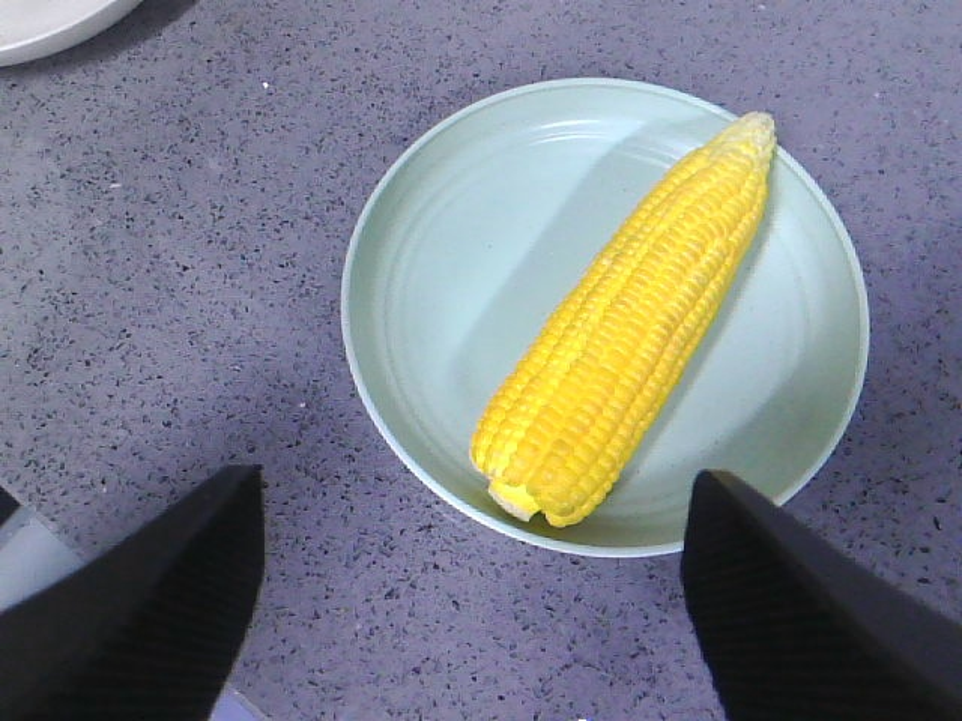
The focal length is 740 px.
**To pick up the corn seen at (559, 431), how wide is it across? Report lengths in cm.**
~4.6 cm

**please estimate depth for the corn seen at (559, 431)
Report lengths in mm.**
~241 mm

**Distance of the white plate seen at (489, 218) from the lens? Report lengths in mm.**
~316 mm

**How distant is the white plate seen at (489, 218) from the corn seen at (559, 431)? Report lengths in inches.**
~4.4 in

